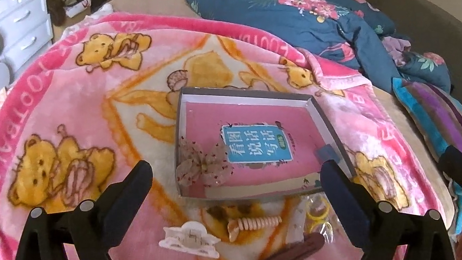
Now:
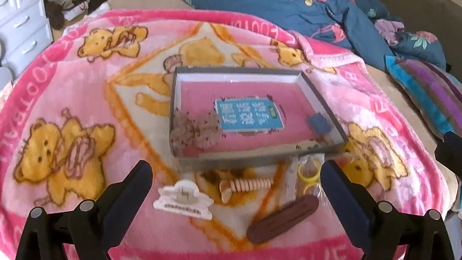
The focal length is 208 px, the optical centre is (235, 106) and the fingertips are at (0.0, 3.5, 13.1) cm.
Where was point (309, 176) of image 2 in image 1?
[317, 214]
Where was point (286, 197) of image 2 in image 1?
[294, 238]
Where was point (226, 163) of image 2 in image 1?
[234, 201]
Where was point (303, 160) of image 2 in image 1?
[312, 199]
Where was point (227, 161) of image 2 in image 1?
[234, 198]
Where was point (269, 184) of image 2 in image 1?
[277, 222]
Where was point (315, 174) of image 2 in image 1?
[323, 212]
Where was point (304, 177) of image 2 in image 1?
[312, 216]
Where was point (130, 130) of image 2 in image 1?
[131, 157]
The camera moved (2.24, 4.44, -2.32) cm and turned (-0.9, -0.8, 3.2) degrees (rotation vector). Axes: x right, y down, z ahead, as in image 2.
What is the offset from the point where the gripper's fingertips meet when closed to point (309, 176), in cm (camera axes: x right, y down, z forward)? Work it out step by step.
Match in image 1: (317, 214)
Lens distortion: too large to triangulate
Depth by eye ≈ 28.1 cm
Right of the camera ≈ 11.0 cm
Down from the camera ≈ 10.3 cm
Offset = (right, down, depth) − fingertips = (11.0, 10.3, 28.1) − (0.0, 3.5, 13.1) = (11.0, 6.8, 15.0) cm
Would closing now pinch that exact spot? no
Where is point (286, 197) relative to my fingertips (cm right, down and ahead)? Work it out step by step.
Match in image 1: (294, 238)
Lens distortion: too large to triangulate
Depth by eye ≈ 27.9 cm
Right of the camera ≈ 7.5 cm
Down from the camera ≈ 13.5 cm
Offset = (right, down, depth) − fingertips = (7.5, 13.5, 27.9) − (0.0, 3.5, 13.1) = (7.5, 10.0, 14.8) cm
Would closing now pinch that exact spot? no
